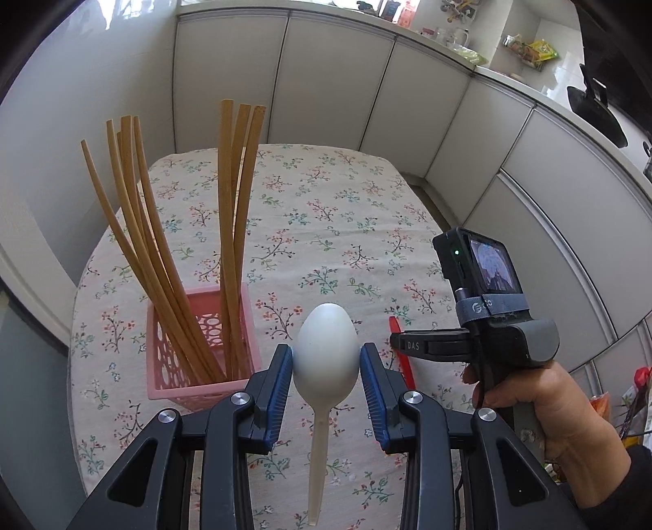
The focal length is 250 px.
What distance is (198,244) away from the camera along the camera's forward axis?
31.3 cm

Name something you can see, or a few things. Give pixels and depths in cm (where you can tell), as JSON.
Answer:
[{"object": "white plastic spoon", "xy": [325, 351], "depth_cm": 11.3}, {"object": "red spoon", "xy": [407, 372]}, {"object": "pink perforated basket", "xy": [241, 387]}]

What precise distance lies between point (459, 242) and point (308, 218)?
0.269 metres

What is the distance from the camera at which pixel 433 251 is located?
1.367 feet

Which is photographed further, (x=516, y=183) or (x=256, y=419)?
(x=516, y=183)

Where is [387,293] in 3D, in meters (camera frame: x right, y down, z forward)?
(0.081, 0.010, 0.332)

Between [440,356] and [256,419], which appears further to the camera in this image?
[440,356]

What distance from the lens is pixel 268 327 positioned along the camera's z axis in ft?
0.872

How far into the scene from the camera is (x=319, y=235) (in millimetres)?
374

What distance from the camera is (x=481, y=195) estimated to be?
822 millimetres

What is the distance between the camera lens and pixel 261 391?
0.269 feet

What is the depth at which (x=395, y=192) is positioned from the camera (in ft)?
1.640

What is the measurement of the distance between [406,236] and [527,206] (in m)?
0.603

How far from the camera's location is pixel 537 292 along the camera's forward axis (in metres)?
0.615

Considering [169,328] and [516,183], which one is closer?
[169,328]

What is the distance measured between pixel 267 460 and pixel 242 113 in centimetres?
27.0

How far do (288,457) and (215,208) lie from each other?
0.357m

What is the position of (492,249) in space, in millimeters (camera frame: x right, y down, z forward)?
(140, -31, 179)
